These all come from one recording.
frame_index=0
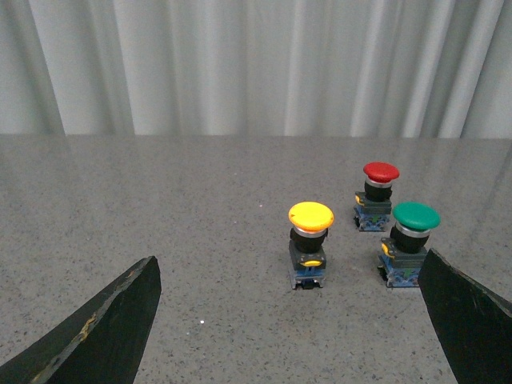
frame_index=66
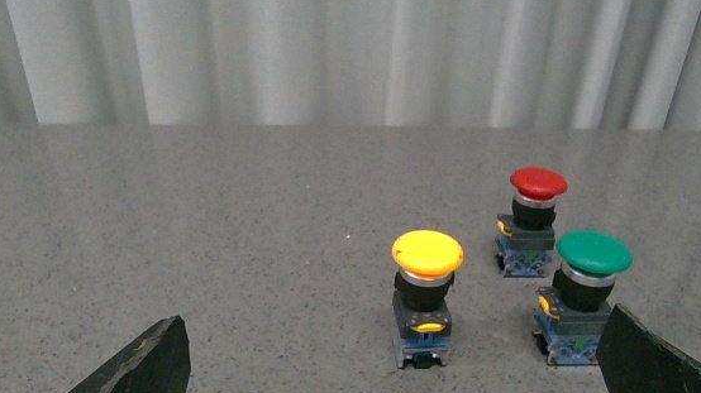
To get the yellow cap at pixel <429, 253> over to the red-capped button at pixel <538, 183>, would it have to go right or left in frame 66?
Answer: right
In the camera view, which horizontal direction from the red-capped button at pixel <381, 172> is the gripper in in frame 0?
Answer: left
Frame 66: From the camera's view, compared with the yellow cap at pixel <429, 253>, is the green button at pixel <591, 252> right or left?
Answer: right
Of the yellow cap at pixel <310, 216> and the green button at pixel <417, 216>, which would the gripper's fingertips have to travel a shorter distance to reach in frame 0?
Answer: yellow cap
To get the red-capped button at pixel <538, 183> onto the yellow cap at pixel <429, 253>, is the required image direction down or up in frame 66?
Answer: down
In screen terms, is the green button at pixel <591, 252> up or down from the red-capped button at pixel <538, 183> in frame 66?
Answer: down
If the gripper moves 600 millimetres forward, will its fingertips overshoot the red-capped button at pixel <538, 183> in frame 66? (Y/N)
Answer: Y
